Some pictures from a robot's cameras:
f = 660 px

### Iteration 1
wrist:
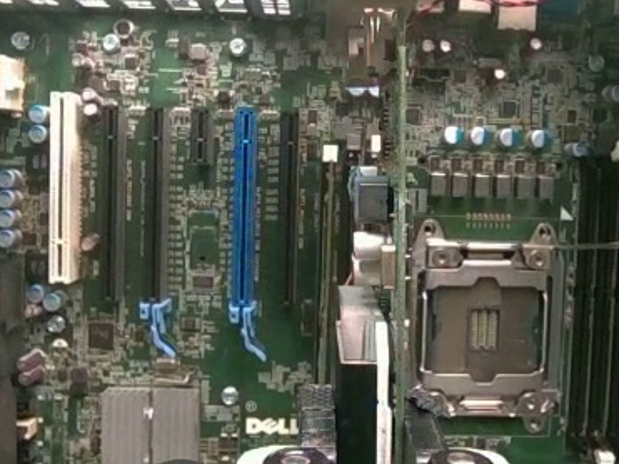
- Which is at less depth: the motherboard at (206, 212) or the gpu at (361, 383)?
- The gpu.
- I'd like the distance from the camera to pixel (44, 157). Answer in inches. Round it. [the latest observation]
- 12 inches.
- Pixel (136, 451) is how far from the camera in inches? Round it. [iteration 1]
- 12 inches.

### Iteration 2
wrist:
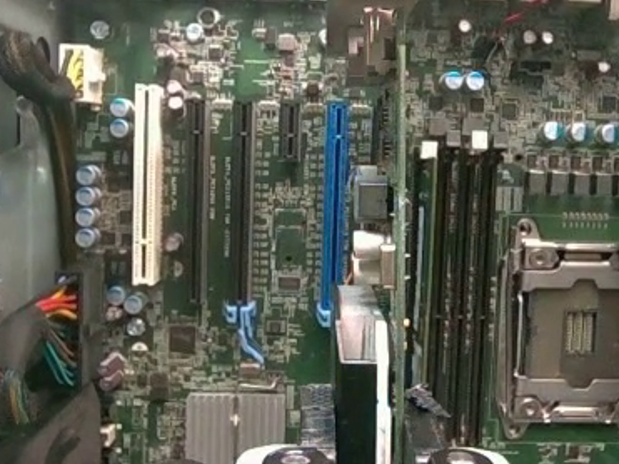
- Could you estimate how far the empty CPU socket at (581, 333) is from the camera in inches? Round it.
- 12 inches.
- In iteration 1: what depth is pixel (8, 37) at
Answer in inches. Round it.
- 12 inches.
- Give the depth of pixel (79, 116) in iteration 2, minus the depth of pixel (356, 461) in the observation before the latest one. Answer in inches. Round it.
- 6 inches.
